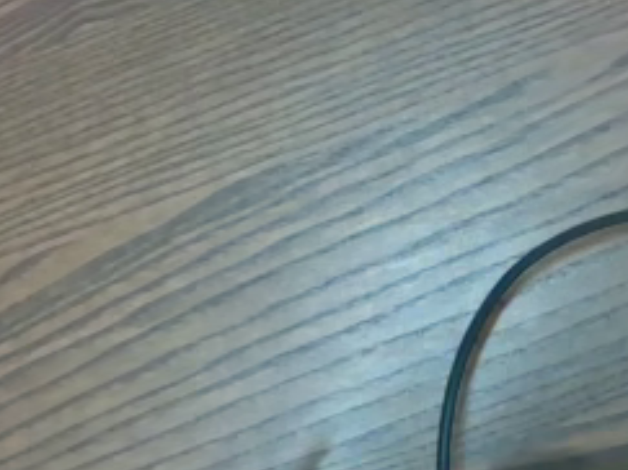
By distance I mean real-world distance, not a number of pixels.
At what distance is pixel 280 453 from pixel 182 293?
69 millimetres

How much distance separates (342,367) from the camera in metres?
0.295

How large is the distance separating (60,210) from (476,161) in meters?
0.159

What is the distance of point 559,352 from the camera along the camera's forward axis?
0.280 metres

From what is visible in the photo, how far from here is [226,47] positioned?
327 mm

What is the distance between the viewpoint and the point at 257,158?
31.6 centimetres

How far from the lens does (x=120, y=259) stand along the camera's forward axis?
32.0 cm

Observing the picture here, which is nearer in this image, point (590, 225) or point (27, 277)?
point (590, 225)

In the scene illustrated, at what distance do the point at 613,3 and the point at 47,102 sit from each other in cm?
21.6

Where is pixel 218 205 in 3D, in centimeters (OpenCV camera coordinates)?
(-3.5, -1.0, 31.6)

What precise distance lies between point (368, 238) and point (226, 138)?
0.067 metres

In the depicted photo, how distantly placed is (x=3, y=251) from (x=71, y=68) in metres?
0.076

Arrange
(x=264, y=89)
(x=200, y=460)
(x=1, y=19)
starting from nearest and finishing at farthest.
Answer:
1. (x=200, y=460)
2. (x=264, y=89)
3. (x=1, y=19)

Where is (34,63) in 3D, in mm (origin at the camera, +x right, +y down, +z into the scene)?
(-110, -67, 343)

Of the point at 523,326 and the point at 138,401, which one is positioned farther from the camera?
the point at 138,401

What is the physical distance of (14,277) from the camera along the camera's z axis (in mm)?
328

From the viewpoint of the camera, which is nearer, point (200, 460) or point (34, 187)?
point (200, 460)

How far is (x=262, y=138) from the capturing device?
317 millimetres

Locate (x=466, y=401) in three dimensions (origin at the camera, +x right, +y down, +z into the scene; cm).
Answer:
(5.3, 5.8, 28.4)

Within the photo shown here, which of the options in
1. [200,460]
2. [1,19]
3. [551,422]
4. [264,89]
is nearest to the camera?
[551,422]

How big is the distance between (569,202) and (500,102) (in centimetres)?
4.4

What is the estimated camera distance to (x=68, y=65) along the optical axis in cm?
34.0

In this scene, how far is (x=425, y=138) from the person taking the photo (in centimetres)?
30.4
